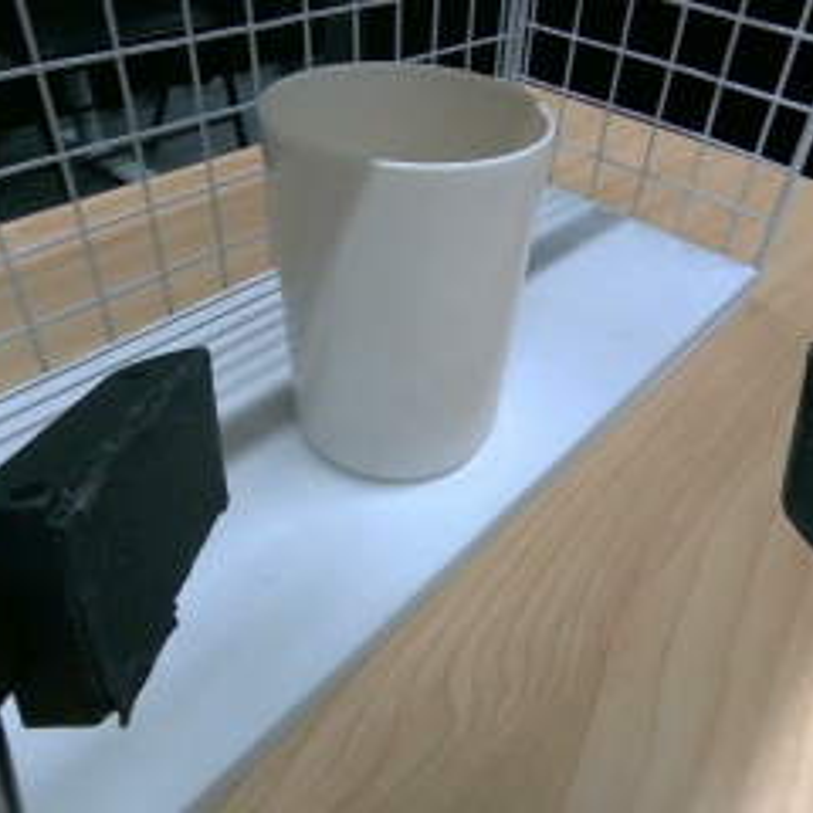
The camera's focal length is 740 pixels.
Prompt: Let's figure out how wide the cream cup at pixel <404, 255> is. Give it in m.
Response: ~0.063 m.

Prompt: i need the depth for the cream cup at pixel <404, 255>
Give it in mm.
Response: ~170 mm.

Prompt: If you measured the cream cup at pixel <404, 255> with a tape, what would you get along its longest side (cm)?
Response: ~11.9 cm.

